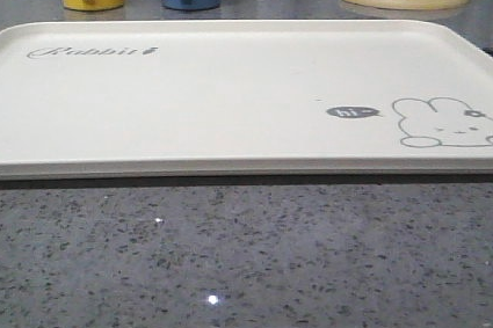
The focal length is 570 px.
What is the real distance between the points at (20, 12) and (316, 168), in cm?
64.4
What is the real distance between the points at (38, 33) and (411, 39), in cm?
32.8
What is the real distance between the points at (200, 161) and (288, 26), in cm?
27.2
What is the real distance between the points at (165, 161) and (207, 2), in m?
0.382
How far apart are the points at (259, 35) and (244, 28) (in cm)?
1.5
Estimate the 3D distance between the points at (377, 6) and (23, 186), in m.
0.469
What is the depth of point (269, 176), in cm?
27.5
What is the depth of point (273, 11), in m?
0.788
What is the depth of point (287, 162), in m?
0.268
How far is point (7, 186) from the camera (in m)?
0.273
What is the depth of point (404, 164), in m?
0.269
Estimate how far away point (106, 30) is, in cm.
50.3
